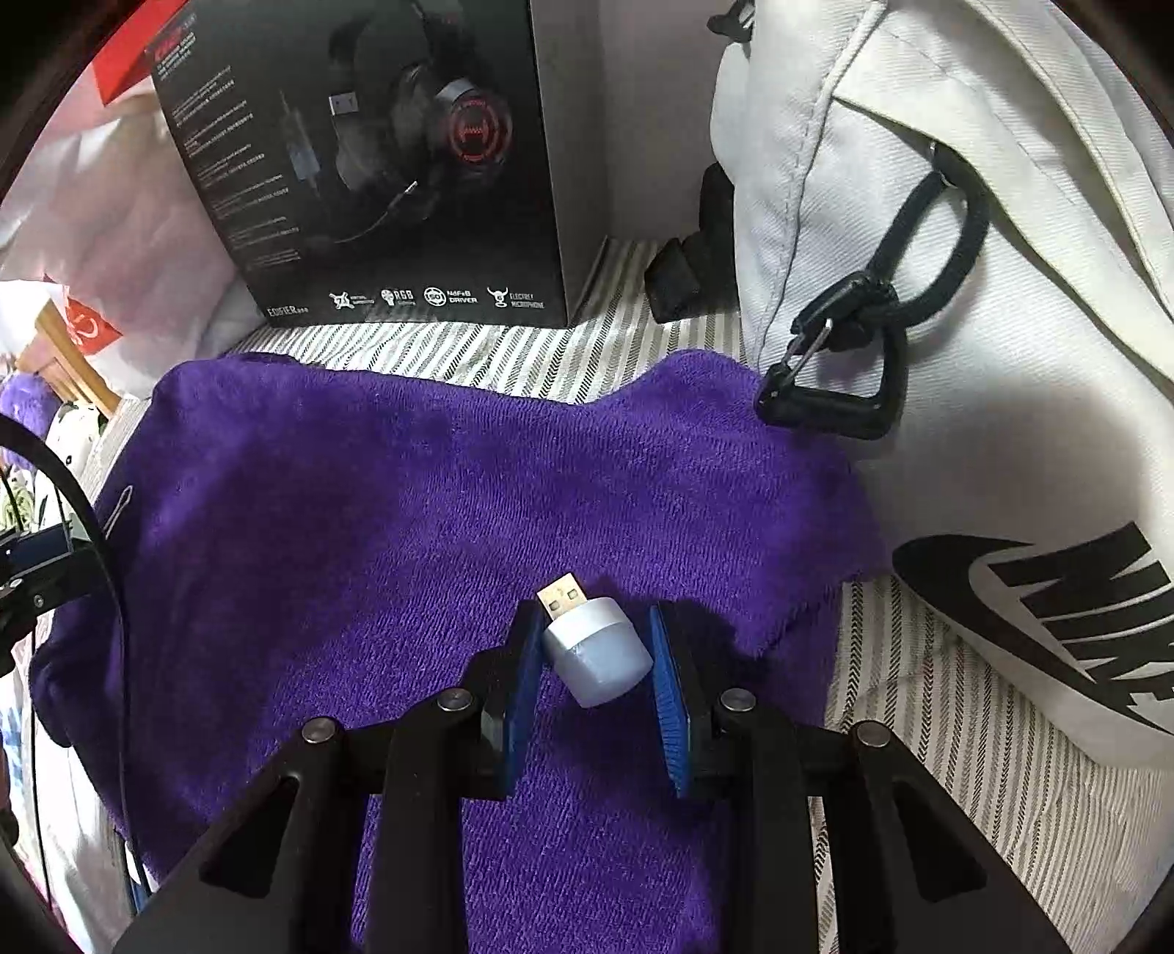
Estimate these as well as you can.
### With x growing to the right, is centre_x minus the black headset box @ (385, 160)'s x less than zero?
No.

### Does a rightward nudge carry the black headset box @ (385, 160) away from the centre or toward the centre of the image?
Toward the centre.

